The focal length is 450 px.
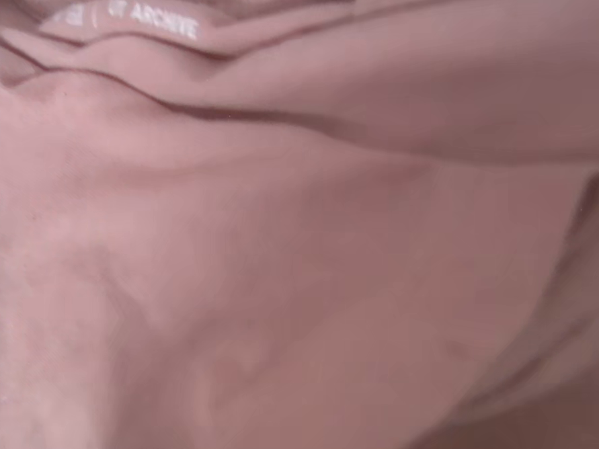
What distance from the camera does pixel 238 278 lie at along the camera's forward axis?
0.110 meters

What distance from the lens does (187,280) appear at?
4.42 inches

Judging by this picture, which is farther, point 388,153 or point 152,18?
point 152,18

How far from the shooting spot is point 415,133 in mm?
110

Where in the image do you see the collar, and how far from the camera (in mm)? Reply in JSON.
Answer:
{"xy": [129, 19], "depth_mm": 129}

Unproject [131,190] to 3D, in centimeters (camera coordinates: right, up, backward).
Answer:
(-4.7, 0.9, -11.9)

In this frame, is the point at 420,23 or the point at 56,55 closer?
the point at 420,23

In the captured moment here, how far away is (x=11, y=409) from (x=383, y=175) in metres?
0.119

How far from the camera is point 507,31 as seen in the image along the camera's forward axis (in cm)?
10.5

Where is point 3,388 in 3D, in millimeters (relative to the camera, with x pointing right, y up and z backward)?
(-89, -46, -118)

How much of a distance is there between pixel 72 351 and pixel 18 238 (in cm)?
3.9

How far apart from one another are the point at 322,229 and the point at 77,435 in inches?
3.27

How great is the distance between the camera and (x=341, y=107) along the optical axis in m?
0.112

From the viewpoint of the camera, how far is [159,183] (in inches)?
4.61

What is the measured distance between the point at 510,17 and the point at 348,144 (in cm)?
3.8

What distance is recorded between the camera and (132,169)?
0.393 feet

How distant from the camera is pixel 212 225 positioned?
113 millimetres

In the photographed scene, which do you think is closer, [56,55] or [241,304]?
[241,304]
